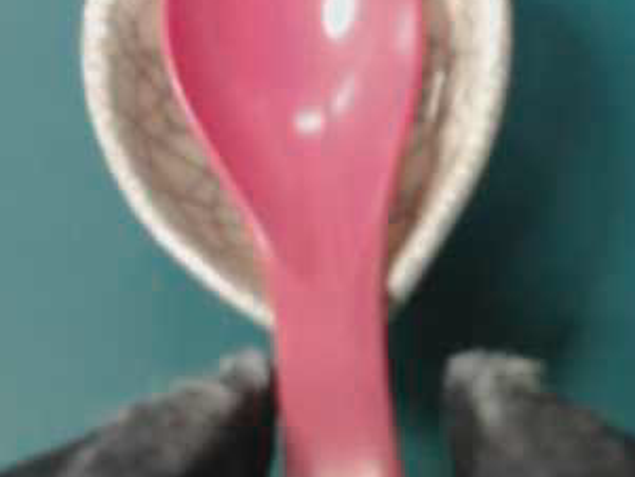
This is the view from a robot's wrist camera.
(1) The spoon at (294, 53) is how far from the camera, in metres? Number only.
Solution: 0.204
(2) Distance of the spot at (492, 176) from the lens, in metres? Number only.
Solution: 0.220
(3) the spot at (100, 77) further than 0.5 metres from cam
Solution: No
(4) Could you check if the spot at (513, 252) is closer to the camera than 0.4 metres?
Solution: Yes
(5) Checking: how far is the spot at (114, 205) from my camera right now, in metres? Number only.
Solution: 0.230
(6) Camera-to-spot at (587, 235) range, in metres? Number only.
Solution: 0.211
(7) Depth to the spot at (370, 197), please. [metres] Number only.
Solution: 0.186
